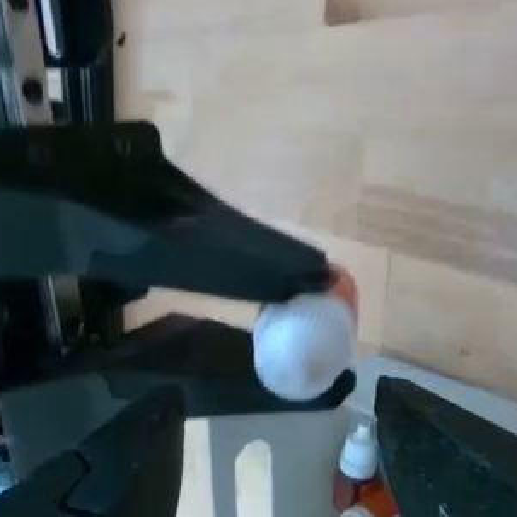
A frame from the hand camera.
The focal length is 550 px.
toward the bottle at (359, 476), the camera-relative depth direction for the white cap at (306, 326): farther
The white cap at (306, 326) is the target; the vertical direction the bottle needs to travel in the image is up.
